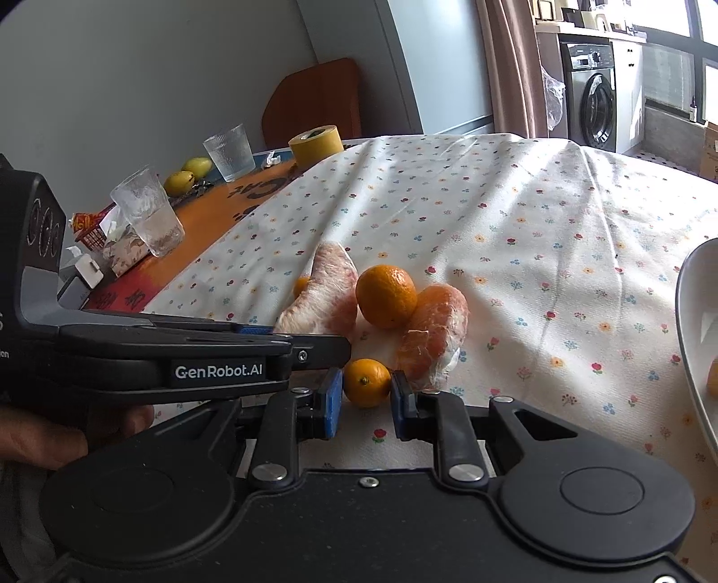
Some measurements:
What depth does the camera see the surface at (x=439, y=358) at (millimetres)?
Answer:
162 mm.
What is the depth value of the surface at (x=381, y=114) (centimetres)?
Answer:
95.3 cm.
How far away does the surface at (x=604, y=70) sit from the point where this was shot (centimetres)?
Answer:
109.7 cm.
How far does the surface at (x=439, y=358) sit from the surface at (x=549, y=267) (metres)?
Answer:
0.113 m.
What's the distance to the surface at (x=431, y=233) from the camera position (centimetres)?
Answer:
27.1 cm.
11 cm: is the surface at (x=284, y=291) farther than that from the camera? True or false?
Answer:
True.
